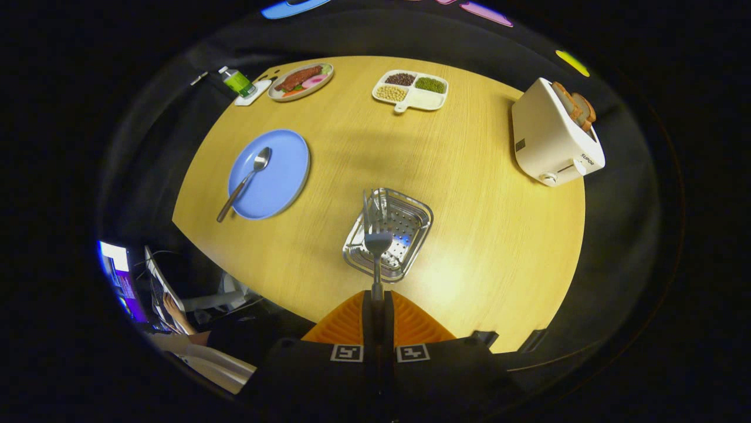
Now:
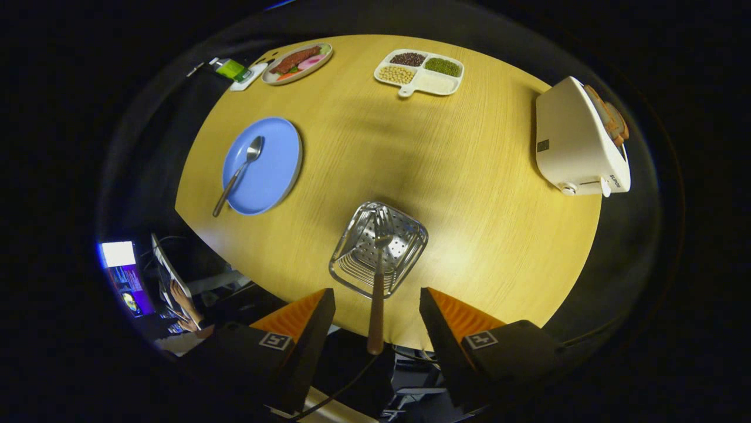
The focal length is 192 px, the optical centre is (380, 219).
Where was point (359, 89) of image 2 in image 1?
[359, 108]
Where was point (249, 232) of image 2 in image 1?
[253, 239]
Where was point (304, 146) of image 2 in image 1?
[311, 156]
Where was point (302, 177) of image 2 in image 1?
[309, 184]
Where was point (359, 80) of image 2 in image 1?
[359, 99]
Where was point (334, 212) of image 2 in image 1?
[339, 215]
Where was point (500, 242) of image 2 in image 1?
[495, 234]
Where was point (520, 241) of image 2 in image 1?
[514, 232]
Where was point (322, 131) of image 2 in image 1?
[327, 143]
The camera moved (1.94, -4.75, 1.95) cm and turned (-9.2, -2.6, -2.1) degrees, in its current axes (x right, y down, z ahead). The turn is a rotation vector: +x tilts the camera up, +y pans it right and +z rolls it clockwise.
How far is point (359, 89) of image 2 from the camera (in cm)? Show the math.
In image 1: (359, 108)
Lens distortion: too large to triangulate
Depth ≈ 27.5 cm
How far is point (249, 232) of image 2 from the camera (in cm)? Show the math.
In image 1: (253, 239)
Lens distortion: too large to triangulate
Depth ≈ 31.8 cm
